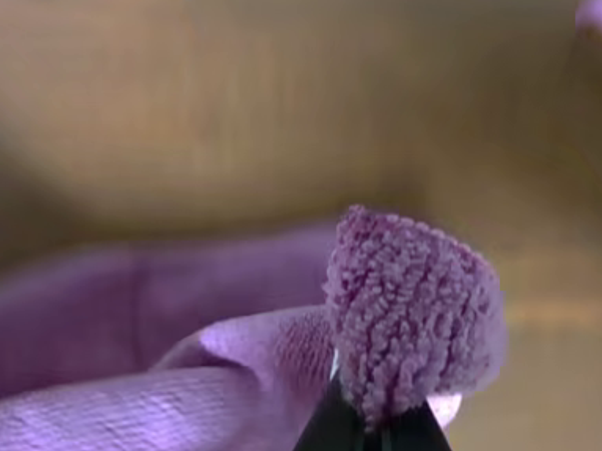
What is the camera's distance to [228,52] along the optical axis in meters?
0.298

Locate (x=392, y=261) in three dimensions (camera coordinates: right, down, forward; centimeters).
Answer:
(1.5, 0.6, 8.2)

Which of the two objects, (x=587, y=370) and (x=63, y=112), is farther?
(x=63, y=112)

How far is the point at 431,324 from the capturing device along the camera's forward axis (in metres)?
0.076

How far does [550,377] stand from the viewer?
0.810 feet

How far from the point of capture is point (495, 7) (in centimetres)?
29.0

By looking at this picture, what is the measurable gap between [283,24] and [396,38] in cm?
6.6

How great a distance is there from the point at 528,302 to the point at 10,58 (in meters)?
0.317

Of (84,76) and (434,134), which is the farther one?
(84,76)

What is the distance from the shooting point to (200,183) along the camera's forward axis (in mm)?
284

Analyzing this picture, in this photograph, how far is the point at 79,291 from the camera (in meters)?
0.278

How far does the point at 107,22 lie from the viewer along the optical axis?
1.014ft

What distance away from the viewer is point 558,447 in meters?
0.241

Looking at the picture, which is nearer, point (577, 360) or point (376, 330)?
point (376, 330)

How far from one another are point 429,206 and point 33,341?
21.2cm

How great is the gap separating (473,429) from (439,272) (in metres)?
0.202

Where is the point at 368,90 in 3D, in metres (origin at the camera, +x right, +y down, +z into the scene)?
(0.039, -0.077, 0.286)

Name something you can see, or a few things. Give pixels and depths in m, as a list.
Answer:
- cloth (406,308): 0.077 m
